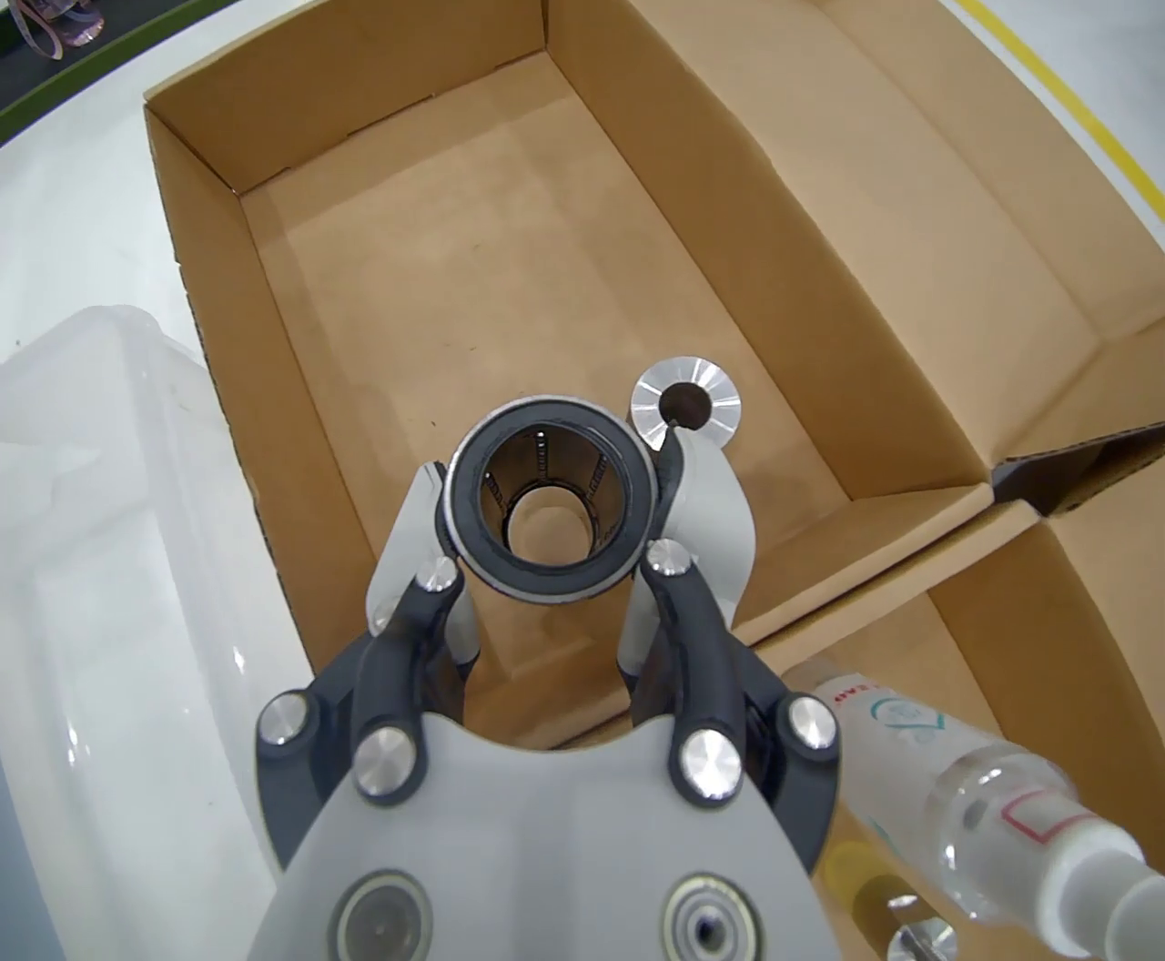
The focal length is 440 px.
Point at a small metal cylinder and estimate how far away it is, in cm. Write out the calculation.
Location: (685, 391)
Endpoints: (630, 405), (740, 399)
Apparent span = √((740 − 630)² + (405 − 399)²) = 110 px
True span ≈ 3.9 cm
Depth = focal length × true span / apparent span = 440 × 3.9 / 110 = 15.6 cm
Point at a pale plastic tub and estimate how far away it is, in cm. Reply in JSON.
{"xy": [147, 635], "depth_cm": 20.2}
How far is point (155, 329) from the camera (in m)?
0.124
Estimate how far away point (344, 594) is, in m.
0.159
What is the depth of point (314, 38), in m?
0.194
